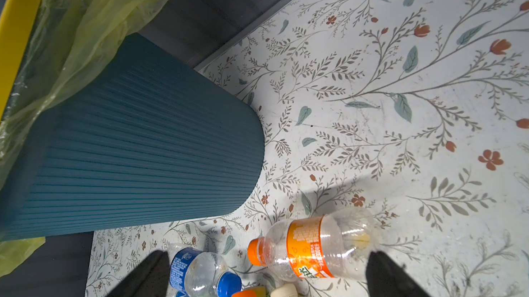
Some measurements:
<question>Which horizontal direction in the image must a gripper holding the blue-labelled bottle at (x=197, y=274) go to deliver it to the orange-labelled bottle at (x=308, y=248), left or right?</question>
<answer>Right.</answer>
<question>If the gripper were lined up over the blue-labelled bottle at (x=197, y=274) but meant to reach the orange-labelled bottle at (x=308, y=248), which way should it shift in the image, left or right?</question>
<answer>Right.</answer>
